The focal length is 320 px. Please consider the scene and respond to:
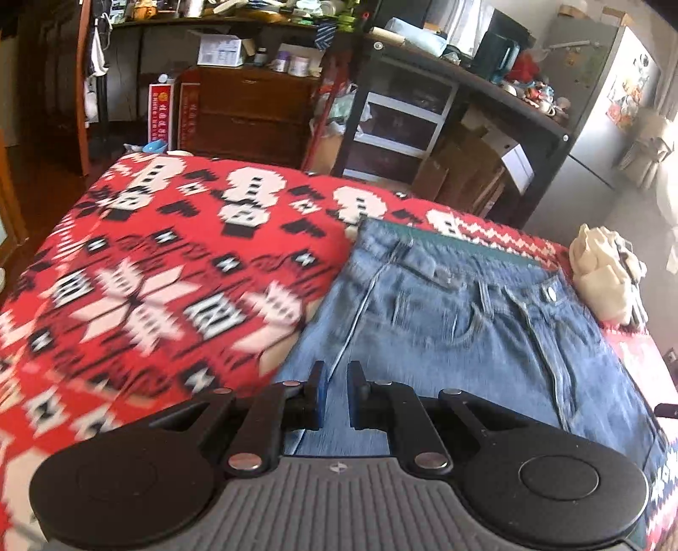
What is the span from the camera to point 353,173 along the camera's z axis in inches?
60.26

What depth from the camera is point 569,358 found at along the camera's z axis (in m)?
0.272

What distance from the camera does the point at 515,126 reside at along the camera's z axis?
117.2 cm

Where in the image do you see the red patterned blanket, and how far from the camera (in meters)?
(140, 271), 0.219 meters

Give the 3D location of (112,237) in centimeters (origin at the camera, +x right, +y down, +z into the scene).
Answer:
(-20.9, -5.3, 23.3)

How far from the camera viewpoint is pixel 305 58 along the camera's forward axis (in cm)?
99.7

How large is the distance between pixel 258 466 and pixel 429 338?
0.204m

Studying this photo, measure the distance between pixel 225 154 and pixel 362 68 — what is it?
0.693 meters

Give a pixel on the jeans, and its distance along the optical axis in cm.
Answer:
(458, 322), 26.0 cm

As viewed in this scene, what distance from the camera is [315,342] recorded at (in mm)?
216

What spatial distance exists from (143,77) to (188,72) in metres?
0.505

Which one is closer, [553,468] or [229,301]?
[553,468]

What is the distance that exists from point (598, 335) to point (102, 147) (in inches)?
80.47

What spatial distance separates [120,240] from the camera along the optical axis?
0.234 m

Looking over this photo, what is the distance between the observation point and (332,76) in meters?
1.048

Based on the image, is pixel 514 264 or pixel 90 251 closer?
pixel 90 251

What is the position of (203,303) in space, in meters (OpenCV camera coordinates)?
(-0.101, 0.006, 0.219)

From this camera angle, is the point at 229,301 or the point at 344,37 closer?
the point at 229,301

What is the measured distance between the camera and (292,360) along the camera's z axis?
0.202m
